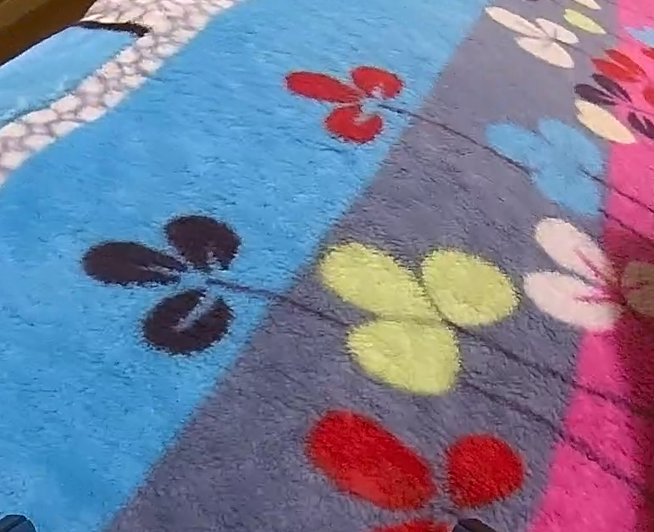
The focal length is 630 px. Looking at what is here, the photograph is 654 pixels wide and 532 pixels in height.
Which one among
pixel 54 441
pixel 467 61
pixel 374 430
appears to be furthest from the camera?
pixel 467 61

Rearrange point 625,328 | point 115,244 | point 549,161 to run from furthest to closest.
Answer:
point 549,161
point 625,328
point 115,244

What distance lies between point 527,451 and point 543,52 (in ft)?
0.941

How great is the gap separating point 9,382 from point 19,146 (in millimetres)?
107

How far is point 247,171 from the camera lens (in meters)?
0.235

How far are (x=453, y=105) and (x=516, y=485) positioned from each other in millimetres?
191

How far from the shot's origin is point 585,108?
0.342 metres

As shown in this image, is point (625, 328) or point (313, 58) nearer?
point (625, 328)

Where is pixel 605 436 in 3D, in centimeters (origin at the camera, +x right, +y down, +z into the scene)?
(9.5, 5.3, 19.2)

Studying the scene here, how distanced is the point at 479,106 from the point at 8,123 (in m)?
0.219

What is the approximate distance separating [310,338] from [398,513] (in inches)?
2.34

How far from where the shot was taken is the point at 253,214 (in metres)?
0.221

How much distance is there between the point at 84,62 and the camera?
268 mm

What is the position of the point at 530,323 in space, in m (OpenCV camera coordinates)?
(0.073, 0.018, 0.216)

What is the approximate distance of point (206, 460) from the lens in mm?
159

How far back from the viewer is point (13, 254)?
190 mm

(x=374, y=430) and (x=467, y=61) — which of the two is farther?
(x=467, y=61)

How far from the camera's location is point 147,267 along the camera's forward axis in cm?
19.6

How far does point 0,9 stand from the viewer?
113.0 cm

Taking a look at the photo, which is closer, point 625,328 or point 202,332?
point 202,332

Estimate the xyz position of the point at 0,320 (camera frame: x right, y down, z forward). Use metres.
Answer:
(-0.098, 0.014, 0.173)

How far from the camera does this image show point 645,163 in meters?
0.320

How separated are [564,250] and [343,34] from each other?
0.163 m
